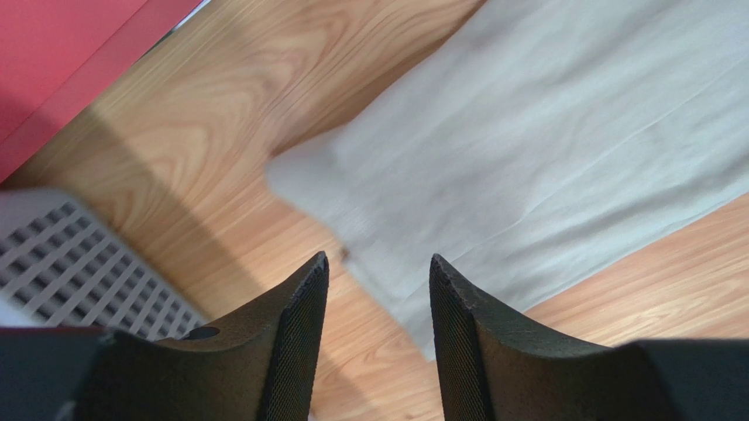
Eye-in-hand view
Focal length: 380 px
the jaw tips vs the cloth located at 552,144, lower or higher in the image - lower
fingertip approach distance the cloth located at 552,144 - 100 mm
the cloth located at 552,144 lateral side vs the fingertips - right
